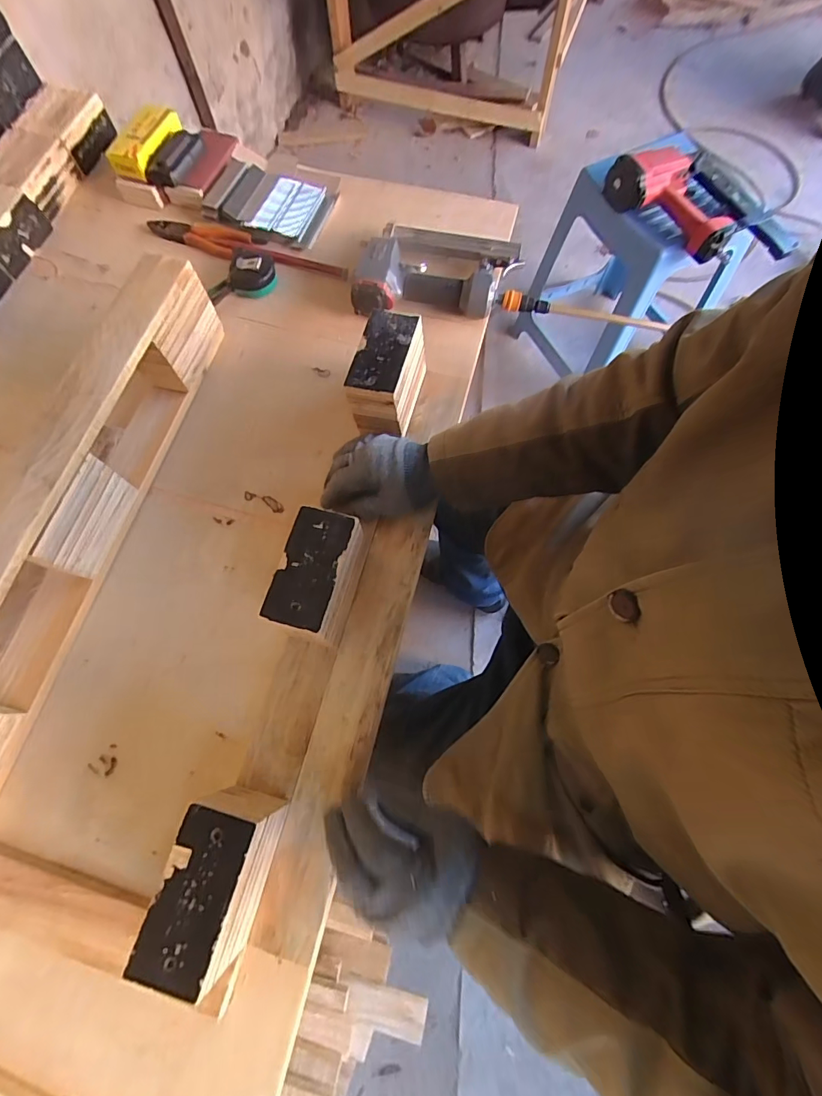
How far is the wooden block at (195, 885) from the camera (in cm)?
38.6
